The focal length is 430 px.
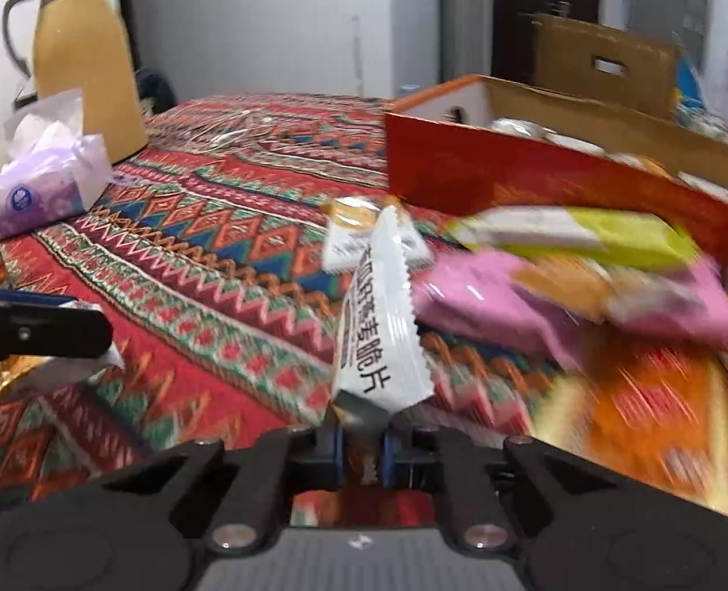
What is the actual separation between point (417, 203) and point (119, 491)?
0.923 ft

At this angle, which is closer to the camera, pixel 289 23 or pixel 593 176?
pixel 593 176

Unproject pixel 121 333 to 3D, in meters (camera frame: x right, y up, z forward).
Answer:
(-0.138, -0.020, 0.215)

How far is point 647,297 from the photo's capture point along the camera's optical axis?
156 millimetres

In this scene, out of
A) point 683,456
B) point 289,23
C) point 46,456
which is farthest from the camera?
point 289,23

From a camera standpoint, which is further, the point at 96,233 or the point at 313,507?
the point at 96,233

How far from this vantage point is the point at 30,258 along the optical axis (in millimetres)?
294

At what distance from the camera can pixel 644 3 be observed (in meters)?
1.739

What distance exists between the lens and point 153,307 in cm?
23.1

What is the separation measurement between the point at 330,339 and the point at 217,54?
12.012 ft

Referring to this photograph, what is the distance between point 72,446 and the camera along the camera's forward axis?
6.08 inches

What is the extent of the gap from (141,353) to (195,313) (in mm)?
39

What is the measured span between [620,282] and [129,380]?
23.3cm

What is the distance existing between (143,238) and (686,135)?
52.0 centimetres

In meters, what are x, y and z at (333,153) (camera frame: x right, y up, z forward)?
(-0.030, 0.143, 0.412)

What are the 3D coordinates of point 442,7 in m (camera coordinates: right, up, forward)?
(0.641, 2.358, 2.880)

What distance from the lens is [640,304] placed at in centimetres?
15.7

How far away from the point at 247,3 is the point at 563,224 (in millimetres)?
3365

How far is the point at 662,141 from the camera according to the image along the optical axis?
0.346m

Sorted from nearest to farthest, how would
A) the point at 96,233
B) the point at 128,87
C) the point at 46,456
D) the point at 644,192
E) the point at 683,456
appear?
the point at 683,456 → the point at 46,456 → the point at 644,192 → the point at 96,233 → the point at 128,87

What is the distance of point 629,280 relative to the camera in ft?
0.518

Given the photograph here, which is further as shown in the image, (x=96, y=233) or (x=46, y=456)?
(x=96, y=233)

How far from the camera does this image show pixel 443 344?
0.201 m
